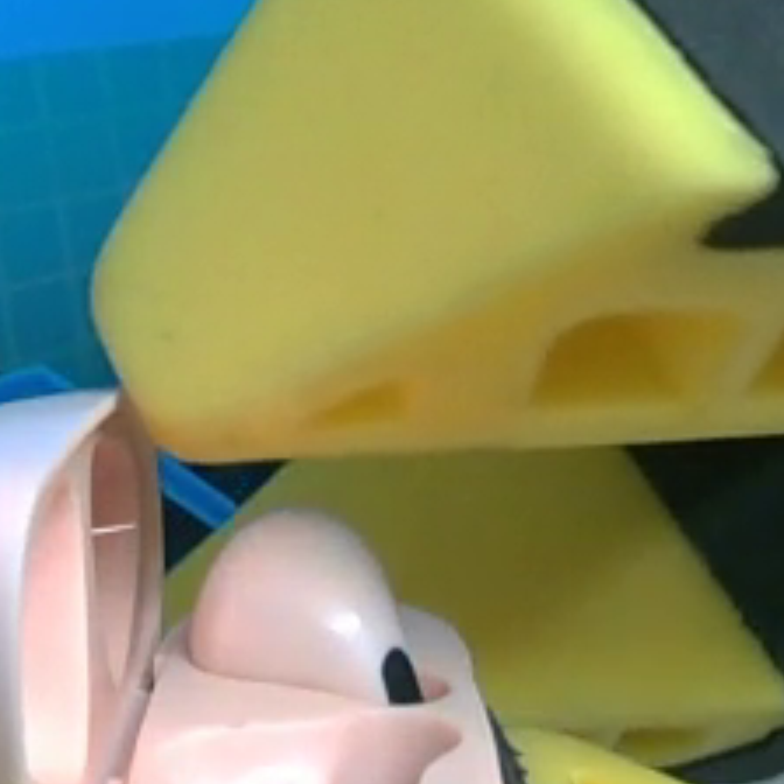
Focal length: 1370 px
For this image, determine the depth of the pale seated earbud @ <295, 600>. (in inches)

3.1 inches.

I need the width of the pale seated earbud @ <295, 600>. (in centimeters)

1.2 centimeters.

